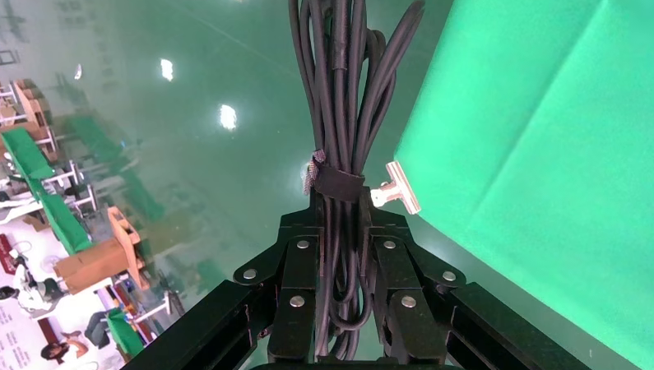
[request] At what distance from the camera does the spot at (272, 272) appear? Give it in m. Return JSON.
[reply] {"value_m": 0.110}
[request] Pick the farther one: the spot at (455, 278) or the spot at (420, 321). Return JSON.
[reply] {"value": "spot at (455, 278)"}
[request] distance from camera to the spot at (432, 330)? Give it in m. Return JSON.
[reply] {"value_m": 0.084}
